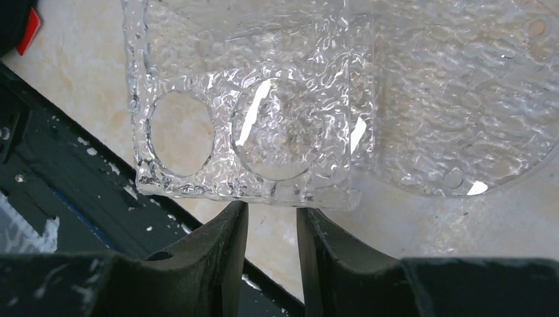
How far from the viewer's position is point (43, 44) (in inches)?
11.24

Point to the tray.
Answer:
(250, 132)

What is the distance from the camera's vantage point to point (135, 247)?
9.53 inches

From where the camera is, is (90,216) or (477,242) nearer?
(477,242)

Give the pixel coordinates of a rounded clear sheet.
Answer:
(462, 99)

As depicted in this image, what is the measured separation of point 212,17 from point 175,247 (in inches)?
7.27

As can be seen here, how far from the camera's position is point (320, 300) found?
73 mm

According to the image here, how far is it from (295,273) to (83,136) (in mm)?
234

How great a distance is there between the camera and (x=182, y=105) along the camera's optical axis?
8.82 inches

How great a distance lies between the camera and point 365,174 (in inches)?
6.87

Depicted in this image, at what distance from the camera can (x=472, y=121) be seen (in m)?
0.153

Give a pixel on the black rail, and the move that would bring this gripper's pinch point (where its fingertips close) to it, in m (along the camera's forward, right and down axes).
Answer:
(59, 184), offset (0.126, -0.211, 0.003)

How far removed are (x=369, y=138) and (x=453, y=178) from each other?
0.051 meters

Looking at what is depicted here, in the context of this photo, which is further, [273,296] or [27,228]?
[27,228]

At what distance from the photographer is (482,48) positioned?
150 mm

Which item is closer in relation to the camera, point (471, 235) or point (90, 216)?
point (471, 235)

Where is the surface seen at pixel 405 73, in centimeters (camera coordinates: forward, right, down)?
(16.5, 7.3, -5.0)

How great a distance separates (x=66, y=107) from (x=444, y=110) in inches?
12.71

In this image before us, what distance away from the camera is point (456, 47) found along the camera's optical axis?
155mm

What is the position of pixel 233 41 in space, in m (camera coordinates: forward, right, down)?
(0.204, -0.033, -0.085)
